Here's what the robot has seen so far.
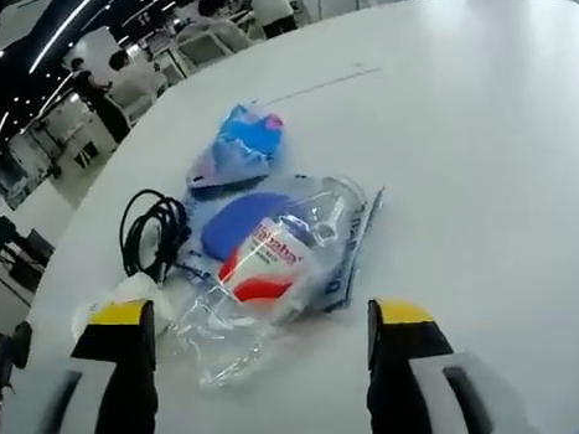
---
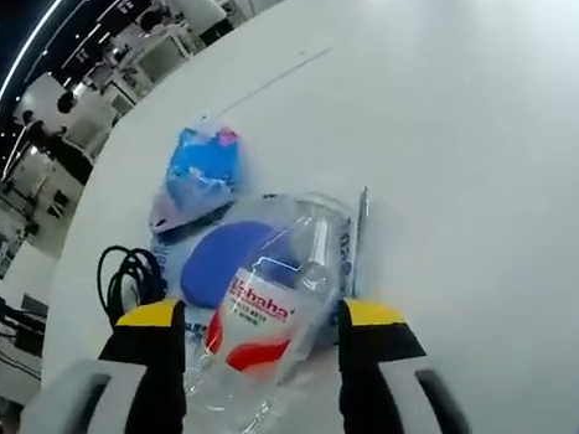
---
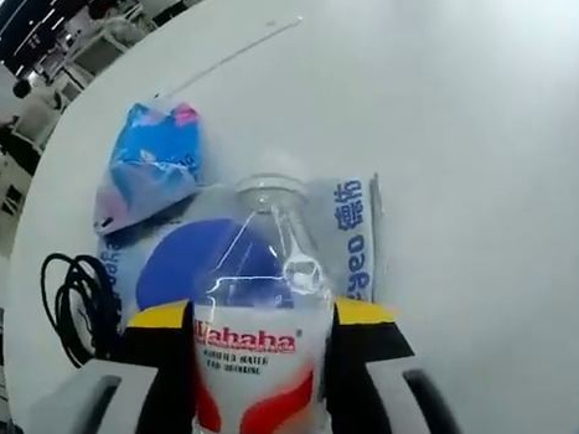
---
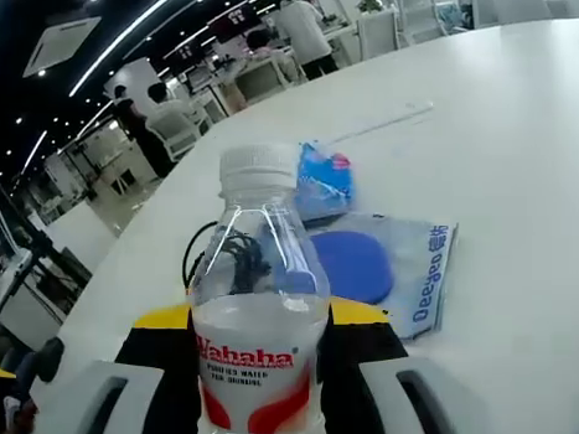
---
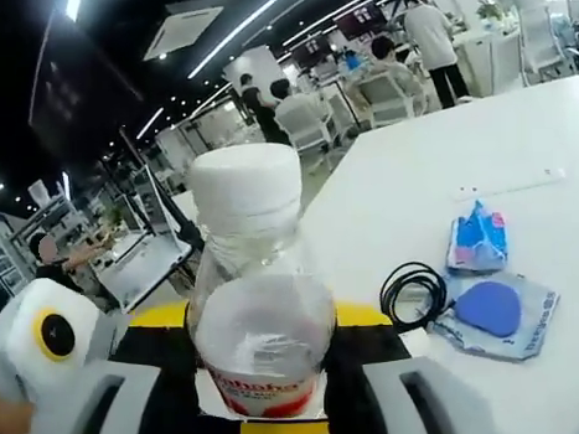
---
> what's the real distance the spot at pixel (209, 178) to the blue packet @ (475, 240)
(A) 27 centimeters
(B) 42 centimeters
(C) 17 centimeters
B
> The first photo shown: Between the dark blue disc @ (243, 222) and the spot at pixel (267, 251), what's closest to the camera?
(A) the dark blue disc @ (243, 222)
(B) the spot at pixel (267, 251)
B
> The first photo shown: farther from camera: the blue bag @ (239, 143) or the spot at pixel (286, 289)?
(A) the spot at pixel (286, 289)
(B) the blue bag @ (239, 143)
B
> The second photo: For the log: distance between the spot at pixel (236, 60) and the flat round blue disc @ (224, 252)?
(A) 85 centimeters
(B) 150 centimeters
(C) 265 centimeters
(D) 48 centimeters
D
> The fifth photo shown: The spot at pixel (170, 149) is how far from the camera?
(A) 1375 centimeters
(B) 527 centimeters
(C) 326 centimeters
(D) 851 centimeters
B
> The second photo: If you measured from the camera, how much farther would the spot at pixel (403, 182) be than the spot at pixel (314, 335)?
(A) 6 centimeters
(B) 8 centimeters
A
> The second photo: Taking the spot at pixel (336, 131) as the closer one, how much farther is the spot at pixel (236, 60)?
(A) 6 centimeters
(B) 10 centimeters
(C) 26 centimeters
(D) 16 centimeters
C
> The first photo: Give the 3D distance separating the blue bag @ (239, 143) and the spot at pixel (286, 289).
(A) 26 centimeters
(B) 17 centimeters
B
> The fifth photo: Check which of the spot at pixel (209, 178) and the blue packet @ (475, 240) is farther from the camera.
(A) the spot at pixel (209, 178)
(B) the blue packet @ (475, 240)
B
